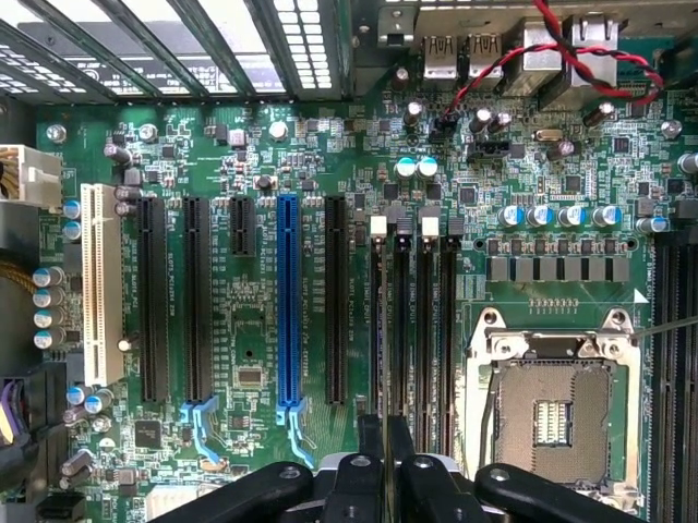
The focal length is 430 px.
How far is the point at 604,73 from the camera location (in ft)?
0.513

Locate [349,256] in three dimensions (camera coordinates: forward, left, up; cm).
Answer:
(19.1, -0.1, 0.4)

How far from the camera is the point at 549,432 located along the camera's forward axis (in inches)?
7.48

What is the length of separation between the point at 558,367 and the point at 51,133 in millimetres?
250

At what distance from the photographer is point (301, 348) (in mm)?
193

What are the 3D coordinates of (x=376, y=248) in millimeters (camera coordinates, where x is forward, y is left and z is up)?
(185, -12, 8)

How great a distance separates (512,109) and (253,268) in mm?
134

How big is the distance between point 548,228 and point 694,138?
0.074 m

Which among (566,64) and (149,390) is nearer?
(566,64)

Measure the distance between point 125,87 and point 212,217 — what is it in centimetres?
6.3

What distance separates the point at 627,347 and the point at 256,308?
6.49 inches

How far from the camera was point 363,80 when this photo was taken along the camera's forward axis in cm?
19.1

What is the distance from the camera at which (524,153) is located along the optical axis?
187mm

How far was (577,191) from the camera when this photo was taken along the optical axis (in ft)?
0.612

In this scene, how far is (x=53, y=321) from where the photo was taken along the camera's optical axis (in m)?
0.189

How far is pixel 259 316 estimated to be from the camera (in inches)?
7.60

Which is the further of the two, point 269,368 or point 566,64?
point 269,368

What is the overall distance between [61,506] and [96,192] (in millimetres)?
141

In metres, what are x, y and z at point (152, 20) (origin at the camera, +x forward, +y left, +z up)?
(0.126, 0.058, 0.073)

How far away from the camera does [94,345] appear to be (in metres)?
0.181
